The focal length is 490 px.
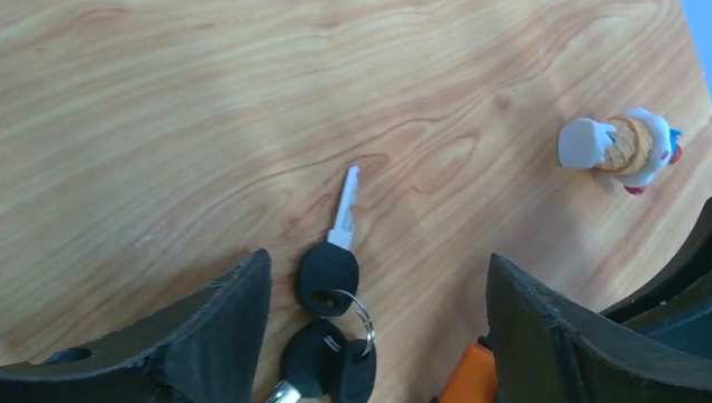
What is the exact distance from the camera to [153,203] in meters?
0.140

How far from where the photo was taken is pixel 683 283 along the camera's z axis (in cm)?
16.3

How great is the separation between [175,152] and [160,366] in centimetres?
8.3

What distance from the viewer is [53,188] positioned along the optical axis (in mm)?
128

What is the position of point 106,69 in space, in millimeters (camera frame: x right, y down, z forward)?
(-69, -36, 137)

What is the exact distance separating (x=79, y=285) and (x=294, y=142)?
0.077 m

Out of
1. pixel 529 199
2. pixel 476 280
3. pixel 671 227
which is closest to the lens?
pixel 476 280

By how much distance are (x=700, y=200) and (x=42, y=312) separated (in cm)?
41.3

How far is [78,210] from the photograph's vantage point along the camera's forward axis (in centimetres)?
13.0

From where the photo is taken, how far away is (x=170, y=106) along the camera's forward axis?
0.146 m

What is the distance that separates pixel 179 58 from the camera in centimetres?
14.9

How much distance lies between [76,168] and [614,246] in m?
0.271

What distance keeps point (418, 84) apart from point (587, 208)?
0.432 feet

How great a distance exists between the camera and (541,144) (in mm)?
247

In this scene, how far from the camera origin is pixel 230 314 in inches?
4.33

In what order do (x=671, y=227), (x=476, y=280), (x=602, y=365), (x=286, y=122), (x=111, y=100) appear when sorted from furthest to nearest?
(x=671, y=227) → (x=476, y=280) → (x=286, y=122) → (x=111, y=100) → (x=602, y=365)

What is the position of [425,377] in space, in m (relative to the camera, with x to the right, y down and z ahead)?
(0.027, 0.069, 0.187)

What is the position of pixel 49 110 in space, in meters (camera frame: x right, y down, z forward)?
(-0.079, -0.023, 0.129)

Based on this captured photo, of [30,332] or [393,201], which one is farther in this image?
[393,201]

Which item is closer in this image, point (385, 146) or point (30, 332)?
point (30, 332)

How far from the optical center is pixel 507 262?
0.132 meters

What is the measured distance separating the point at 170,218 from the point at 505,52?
17.8cm

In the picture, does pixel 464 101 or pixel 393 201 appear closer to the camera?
pixel 393 201
